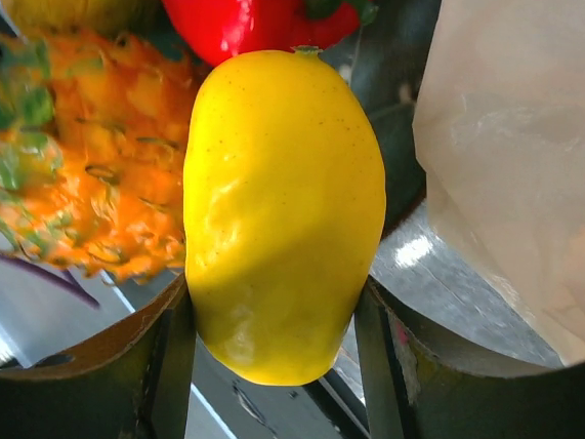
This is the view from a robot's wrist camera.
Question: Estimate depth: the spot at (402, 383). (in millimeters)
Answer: 85

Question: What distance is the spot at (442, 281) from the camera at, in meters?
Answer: 0.195

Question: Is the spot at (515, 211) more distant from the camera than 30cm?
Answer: No

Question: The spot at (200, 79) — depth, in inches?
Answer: 5.9

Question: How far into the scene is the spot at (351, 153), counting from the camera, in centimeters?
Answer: 10.3

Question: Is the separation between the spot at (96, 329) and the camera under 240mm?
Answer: No

